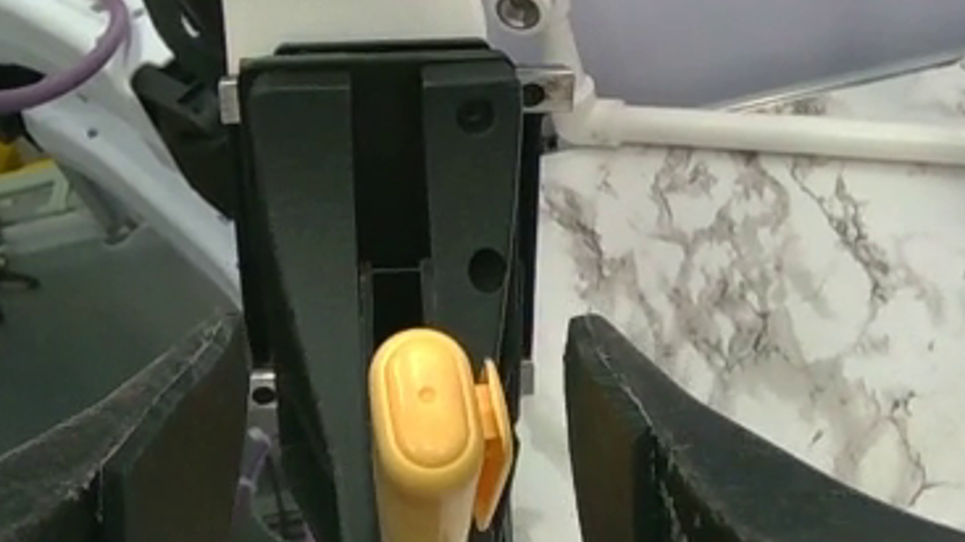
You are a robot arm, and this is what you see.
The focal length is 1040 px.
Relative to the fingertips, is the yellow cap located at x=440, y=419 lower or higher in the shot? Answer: Lower
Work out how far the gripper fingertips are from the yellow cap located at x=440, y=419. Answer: About 2.0 cm
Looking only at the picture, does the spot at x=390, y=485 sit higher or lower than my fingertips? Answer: Lower
